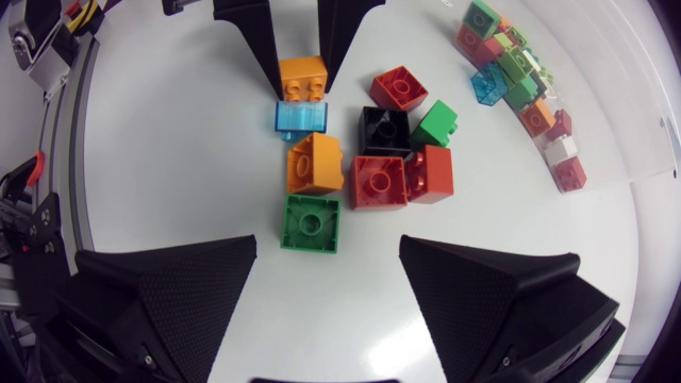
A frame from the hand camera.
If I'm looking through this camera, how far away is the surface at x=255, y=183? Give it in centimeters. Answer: 16.0 centimeters
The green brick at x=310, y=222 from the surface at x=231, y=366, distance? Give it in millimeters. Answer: 122 millimeters
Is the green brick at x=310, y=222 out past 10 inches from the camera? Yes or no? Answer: no
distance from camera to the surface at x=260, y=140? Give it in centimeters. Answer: 16.9 centimeters
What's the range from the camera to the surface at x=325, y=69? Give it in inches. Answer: 6.1 inches
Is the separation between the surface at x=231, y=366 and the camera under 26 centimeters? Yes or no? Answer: yes
